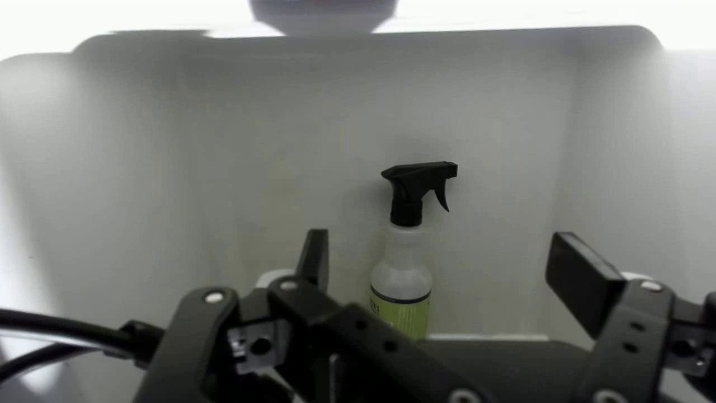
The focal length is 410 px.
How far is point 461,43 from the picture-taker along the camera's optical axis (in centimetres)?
39.6

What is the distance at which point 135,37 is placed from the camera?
279 mm

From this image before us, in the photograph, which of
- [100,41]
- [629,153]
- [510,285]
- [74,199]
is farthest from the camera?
[510,285]

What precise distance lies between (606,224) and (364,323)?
1.144 ft

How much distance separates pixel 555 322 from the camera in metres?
0.462

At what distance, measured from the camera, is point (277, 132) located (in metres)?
0.426

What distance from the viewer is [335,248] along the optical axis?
0.484m

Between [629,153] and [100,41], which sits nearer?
[100,41]

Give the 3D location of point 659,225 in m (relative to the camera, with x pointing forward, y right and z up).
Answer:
(0.307, 0.224, -0.017)

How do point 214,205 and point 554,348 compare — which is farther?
point 214,205

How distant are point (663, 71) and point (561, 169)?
142 mm

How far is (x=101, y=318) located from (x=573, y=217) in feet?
1.362

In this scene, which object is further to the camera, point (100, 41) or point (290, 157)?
point (290, 157)

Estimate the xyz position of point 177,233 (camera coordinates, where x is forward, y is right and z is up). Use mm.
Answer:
(394, -176, -29)

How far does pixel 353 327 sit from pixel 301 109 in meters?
0.355

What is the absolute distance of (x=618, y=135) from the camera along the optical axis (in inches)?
13.71

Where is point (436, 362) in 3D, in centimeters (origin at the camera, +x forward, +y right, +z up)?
(7.7, 1.4, -3.0)

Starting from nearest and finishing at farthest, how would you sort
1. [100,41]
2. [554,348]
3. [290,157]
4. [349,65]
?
[554,348], [100,41], [349,65], [290,157]

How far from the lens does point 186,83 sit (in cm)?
39.6

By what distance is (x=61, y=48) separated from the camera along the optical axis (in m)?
0.240

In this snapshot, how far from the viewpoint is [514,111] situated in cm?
42.5

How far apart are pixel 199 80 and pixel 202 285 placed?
0.719 ft

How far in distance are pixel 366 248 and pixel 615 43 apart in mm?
313
